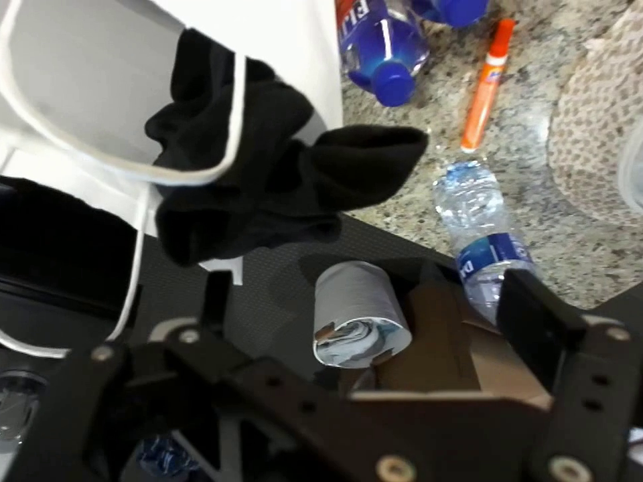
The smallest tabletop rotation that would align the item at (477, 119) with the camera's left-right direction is 88°.
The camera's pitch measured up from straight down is 49°.
